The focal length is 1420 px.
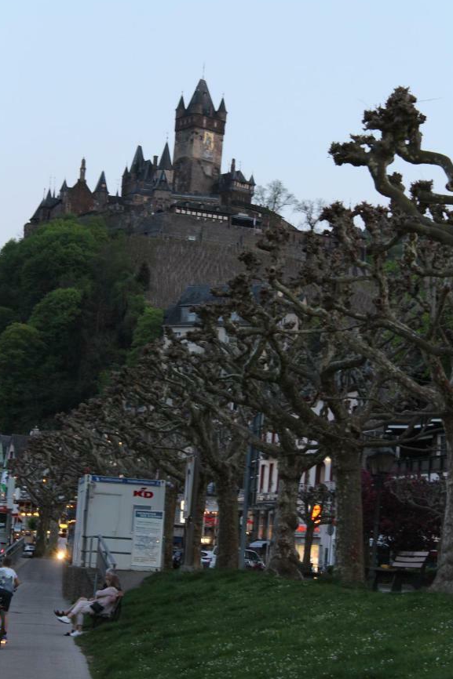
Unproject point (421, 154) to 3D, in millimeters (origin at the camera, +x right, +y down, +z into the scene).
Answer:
(2245, -2132, 16409)

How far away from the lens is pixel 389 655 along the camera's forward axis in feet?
46.7

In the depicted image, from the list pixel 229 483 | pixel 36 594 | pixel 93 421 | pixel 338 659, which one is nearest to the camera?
pixel 338 659

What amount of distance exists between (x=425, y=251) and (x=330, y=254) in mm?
5331

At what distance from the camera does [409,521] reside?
49.4m

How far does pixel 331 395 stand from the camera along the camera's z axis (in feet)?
89.2

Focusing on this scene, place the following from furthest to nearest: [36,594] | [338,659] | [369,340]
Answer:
[36,594], [369,340], [338,659]

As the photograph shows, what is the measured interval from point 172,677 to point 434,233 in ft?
19.8

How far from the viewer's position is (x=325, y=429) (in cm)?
2643

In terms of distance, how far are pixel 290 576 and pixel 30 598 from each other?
14523 mm

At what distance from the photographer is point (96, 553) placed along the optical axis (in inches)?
1344

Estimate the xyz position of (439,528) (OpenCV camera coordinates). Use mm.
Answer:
(7406, 6600, 49503)

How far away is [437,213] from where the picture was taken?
24.2 metres

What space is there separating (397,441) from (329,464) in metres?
51.2

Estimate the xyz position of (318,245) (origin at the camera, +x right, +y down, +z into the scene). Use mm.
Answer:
(1630, -1665, 25252)

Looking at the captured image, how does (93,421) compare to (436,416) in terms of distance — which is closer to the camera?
(436,416)

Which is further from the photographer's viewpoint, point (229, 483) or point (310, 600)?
point (229, 483)

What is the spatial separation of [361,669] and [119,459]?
47258 mm

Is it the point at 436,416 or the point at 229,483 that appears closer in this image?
the point at 436,416

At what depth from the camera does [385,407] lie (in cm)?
2660

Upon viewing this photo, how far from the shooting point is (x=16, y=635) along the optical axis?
25928mm

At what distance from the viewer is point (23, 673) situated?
1871 cm

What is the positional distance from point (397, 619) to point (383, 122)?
19.1ft
